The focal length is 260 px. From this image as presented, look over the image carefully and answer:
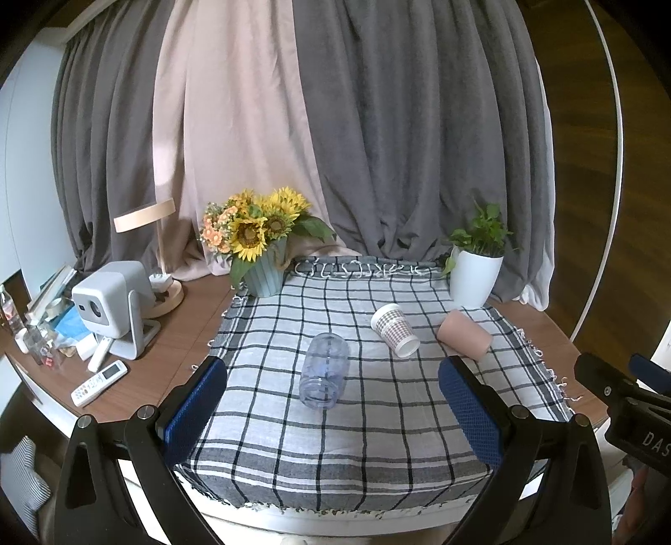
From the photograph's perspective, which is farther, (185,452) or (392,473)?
(392,473)

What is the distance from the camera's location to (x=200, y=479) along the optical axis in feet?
0.82

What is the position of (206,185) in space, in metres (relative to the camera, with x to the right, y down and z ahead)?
(-0.344, -0.271, 0.612)

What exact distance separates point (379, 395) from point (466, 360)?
198 millimetres

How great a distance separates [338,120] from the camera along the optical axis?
55.4 cm

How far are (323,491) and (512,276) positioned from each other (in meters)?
0.70

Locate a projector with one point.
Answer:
(113, 300)

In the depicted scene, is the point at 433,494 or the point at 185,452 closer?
the point at 185,452

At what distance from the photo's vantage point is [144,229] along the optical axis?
728mm

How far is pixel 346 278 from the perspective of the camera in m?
0.75

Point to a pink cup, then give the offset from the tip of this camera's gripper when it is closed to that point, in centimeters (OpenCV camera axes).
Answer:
[464,334], offset (25.4, 6.2, 31.2)

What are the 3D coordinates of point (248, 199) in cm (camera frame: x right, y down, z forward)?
(-18.9, -19.3, 54.2)

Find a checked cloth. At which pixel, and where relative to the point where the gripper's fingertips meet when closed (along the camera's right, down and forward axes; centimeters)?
(378,419), offset (6.9, 17.1, 21.8)

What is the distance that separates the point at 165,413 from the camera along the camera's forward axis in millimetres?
64

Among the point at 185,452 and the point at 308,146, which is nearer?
the point at 185,452

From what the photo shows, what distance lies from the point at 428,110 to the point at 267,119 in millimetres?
410

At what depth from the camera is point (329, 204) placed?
2.467 feet

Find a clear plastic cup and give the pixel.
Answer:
(324, 370)

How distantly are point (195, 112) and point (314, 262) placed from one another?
573 mm

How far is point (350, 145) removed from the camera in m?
0.58

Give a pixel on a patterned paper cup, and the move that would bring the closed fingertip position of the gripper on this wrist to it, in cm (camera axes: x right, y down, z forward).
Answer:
(395, 330), offset (11.7, 5.1, 33.3)

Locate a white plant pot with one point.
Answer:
[474, 275]

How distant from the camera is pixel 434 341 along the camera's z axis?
50.6cm
